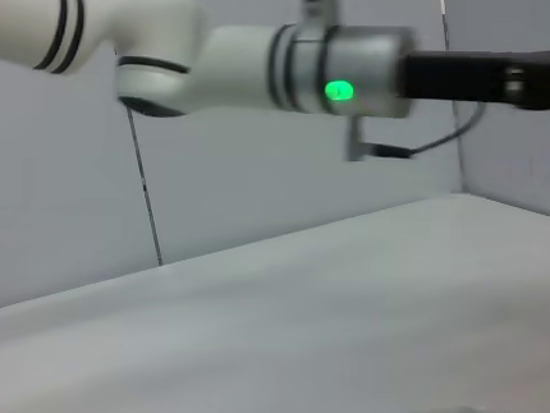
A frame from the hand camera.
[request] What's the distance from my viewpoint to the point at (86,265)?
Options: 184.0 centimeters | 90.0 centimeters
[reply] 90.0 centimeters
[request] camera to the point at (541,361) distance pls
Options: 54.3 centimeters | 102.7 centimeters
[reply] 54.3 centimeters
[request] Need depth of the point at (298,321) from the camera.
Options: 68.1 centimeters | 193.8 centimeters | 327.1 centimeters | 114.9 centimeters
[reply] 68.1 centimeters
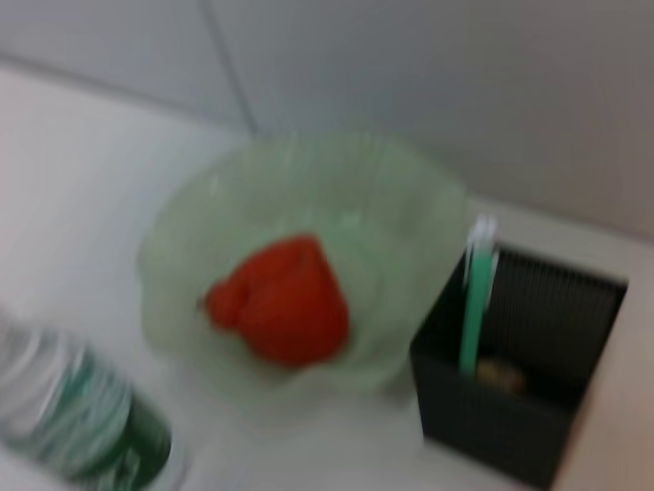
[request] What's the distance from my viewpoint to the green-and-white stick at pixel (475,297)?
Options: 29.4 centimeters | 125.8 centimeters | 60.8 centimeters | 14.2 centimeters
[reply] 29.4 centimeters
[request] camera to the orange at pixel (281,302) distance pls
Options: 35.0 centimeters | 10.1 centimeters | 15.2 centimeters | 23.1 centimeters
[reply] 35.0 centimeters
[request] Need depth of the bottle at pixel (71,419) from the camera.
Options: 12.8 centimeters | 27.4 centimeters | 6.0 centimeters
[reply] 27.4 centimeters
